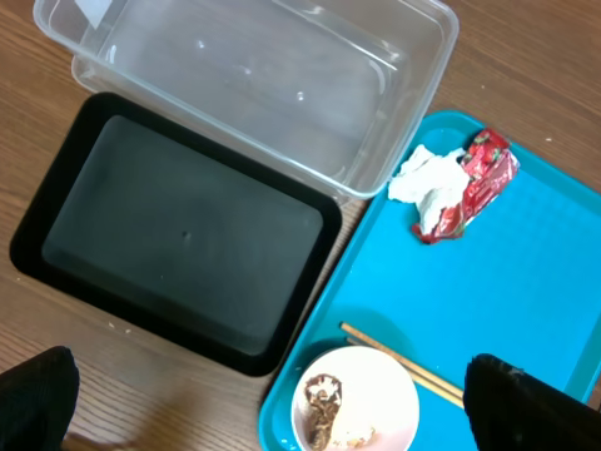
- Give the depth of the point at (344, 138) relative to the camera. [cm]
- 44.0 cm
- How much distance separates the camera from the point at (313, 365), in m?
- 0.387 m
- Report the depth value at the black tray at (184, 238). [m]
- 0.406 m
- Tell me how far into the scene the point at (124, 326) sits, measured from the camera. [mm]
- 393 mm
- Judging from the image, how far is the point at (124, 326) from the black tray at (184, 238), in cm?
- 10.5 cm
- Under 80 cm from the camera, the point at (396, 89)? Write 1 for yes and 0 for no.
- 1
